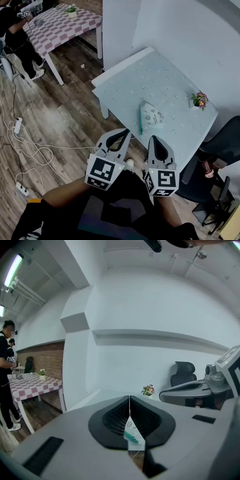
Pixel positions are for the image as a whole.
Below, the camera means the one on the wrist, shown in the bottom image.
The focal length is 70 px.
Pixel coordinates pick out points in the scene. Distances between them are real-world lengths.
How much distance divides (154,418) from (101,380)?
93.0 centimetres

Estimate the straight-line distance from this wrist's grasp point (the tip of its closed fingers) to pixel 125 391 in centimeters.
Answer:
81.5

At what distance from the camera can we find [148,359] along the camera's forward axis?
0.828 m

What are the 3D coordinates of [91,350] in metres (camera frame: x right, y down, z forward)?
(-0.353, -0.111, 0.846)

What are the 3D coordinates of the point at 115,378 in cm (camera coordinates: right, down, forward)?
(-5.8, 24.0, 88.1)

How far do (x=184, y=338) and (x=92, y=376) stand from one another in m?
1.327

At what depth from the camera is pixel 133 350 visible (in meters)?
0.864

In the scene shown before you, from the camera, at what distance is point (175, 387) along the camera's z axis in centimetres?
13.7

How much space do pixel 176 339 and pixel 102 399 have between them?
1167mm

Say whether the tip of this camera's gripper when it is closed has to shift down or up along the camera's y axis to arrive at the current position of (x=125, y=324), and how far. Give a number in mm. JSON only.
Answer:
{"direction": "up", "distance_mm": 457}

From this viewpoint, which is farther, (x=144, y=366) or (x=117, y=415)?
(x=144, y=366)

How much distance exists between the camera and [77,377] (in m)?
0.781

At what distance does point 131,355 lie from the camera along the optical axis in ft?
2.842

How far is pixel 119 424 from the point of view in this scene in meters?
0.075

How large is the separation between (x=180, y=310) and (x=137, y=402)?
1187mm

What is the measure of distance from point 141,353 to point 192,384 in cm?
75.4

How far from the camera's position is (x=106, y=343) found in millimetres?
928

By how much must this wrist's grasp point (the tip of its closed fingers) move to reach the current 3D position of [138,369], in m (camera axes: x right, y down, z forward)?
(0.198, 0.060, 0.735)

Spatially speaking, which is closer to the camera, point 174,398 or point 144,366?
point 174,398

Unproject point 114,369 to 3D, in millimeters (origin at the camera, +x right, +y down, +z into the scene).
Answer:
(-75, 127, 890)

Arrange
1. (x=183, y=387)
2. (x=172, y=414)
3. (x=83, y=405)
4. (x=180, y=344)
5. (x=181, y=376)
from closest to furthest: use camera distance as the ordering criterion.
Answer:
(x=172, y=414) < (x=183, y=387) < (x=83, y=405) < (x=181, y=376) < (x=180, y=344)

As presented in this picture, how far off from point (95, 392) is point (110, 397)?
0.639 ft

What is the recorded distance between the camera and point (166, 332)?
67.3 cm

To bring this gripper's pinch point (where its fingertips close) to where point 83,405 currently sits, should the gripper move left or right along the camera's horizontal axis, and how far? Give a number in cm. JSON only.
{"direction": "left", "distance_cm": 31.6}

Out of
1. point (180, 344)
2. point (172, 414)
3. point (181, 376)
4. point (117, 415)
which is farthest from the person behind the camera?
point (180, 344)

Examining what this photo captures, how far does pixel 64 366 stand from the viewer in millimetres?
834

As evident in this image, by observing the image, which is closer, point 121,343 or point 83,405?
point 83,405
